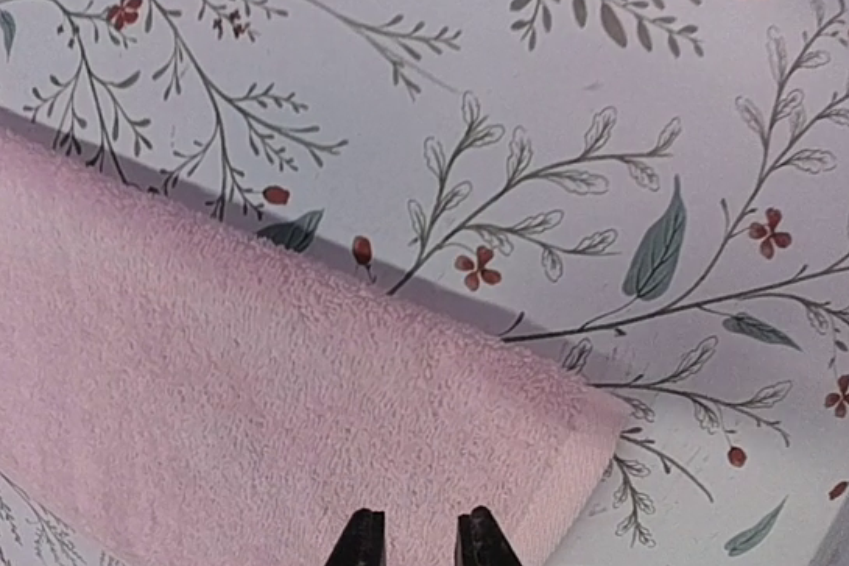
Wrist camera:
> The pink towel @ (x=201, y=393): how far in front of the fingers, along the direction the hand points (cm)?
Approx. 6.6 centimeters
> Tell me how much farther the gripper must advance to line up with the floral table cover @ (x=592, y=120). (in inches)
Approx. 3.0 inches
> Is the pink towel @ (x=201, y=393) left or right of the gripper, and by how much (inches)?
Left by 2.8 inches
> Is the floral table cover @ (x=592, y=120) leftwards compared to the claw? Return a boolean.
False
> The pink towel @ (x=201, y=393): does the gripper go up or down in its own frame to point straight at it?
Down
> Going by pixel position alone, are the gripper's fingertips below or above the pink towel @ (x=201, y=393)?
Below
